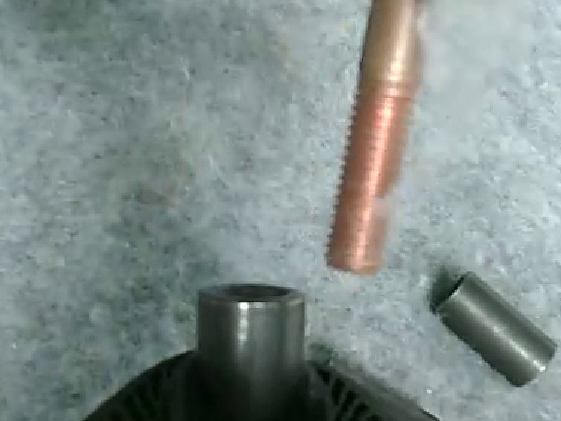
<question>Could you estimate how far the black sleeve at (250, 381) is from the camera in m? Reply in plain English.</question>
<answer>Somewhere near 0.112 meters.</answer>
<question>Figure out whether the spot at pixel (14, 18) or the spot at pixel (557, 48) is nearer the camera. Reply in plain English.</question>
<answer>I'd say the spot at pixel (14, 18).</answer>
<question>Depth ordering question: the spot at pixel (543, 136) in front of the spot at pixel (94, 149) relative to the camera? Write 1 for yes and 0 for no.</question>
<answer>0</answer>
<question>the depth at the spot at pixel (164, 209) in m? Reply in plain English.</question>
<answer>About 0.194 meters.</answer>
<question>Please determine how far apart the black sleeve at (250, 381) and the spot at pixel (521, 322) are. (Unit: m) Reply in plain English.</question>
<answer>Close to 0.109 meters.</answer>
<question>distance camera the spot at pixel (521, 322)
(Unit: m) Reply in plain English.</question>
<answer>About 0.192 meters from the camera.</answer>
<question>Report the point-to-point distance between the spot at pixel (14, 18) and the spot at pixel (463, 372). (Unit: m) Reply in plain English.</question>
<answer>Looks like 0.175 meters.</answer>
